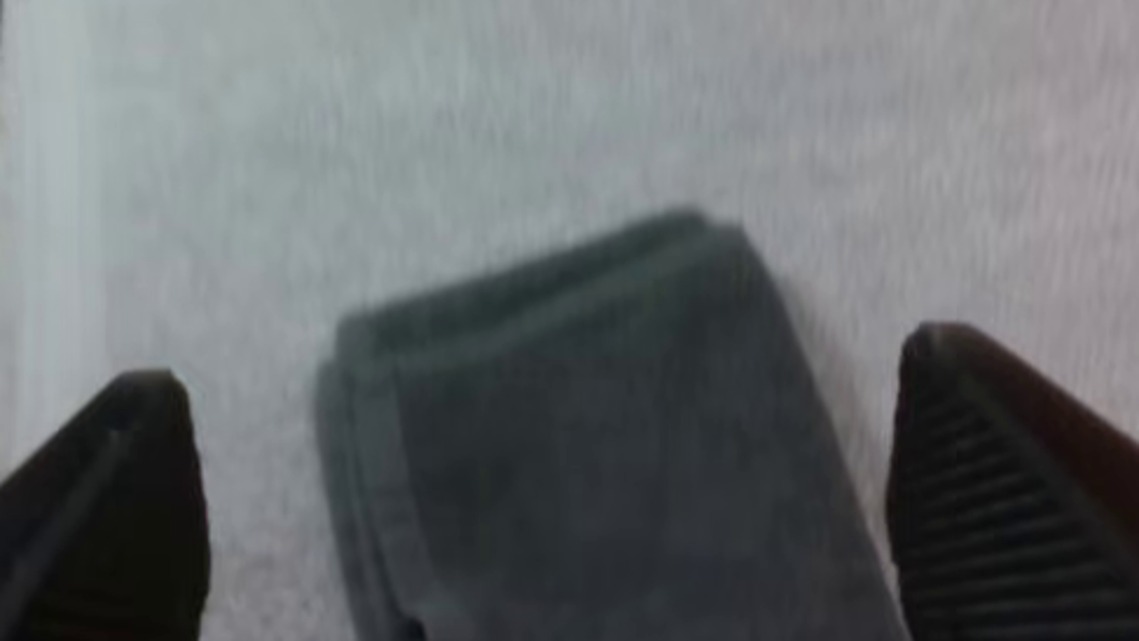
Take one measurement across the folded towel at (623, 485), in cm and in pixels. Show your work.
Physical size: about 15.5 cm
Opposite edges: (348, 576), (828, 419)
Apparent size = sqrt((828 - 348)^2 + (576 - 419)^2) = 505 px
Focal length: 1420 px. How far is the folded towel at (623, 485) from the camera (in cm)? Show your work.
Distance from the camera = focal length * physical size / apparent size = 1420 * 15.5 / 505 = 43.6 cm
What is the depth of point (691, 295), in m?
0.46
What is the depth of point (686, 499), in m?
0.43
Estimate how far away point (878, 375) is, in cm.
45.6
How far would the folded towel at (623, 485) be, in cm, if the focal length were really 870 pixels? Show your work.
Distance from the camera = focal length * physical size / apparent size = 870 * 15.5 / 505 = 26.7 cm
